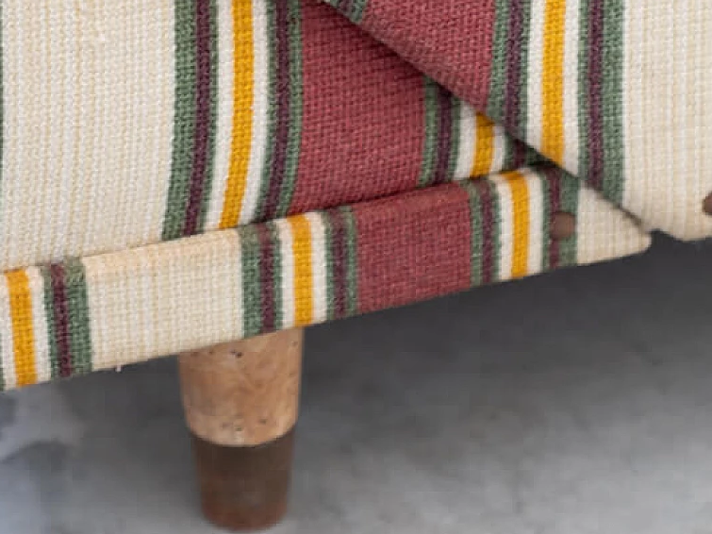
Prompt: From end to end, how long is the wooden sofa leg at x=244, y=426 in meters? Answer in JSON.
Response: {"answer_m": 0.09}

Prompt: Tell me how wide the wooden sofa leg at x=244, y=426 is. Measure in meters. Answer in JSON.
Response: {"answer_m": 0.05}

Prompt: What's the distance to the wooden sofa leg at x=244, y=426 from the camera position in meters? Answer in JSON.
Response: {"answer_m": 1.37}

